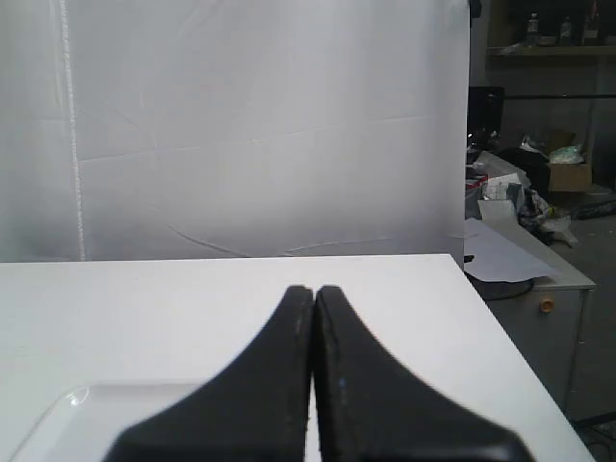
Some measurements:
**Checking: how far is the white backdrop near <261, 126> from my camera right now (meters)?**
about 0.778 meters

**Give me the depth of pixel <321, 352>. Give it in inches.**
about 3.6 inches

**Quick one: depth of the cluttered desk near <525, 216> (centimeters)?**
about 333.3 centimeters

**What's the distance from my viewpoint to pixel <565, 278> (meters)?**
about 1.057 meters

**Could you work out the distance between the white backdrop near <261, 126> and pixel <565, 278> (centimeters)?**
about 76.0 centimeters

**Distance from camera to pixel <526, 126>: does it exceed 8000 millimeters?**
no

